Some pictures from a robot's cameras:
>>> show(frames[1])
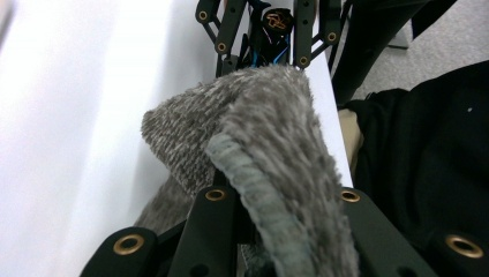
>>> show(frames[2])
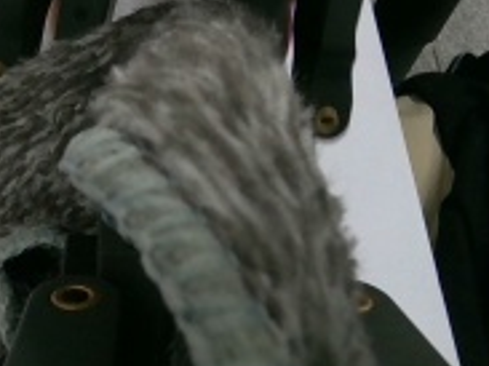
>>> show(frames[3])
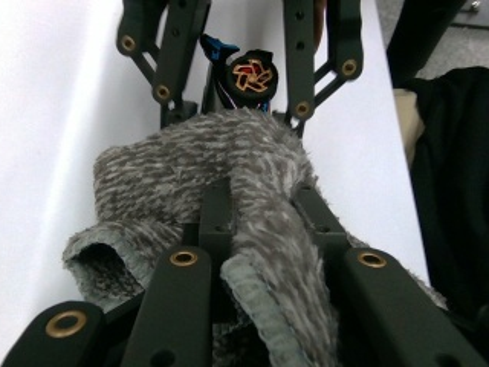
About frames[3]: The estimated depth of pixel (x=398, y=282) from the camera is 0.063 m.
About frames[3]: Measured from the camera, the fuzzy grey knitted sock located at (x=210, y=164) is 0.090 m away.
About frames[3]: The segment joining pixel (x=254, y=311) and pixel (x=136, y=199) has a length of 0.049 m.
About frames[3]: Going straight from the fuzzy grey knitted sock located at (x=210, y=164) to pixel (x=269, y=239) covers 0.030 m.
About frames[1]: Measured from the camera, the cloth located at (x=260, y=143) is 0.071 m away.
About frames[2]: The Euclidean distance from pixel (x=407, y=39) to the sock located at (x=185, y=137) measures 0.445 m.
